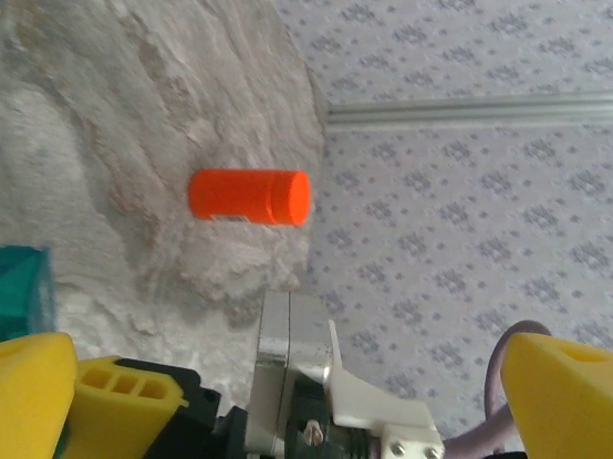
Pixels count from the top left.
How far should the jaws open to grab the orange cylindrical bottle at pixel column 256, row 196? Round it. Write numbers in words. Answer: Five centimetres.
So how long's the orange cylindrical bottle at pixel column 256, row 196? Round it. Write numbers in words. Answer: Twelve centimetres.
